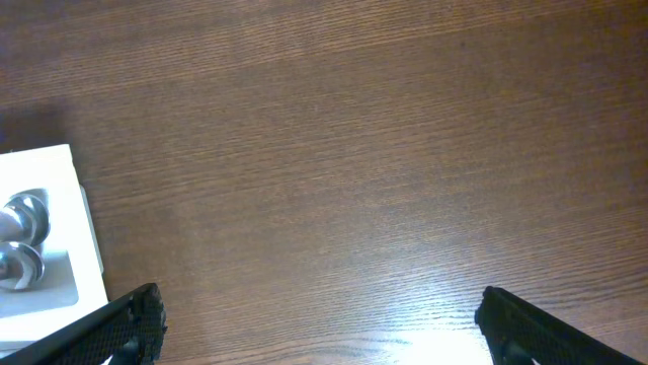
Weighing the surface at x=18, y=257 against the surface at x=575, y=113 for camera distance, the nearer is the surface at x=18, y=257.
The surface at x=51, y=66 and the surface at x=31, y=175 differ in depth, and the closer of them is the surface at x=31, y=175.
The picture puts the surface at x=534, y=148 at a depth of 30.0 cm.
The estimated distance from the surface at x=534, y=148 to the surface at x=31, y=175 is 40.9 cm.
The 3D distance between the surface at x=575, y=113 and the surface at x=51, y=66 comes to 46.8 cm.
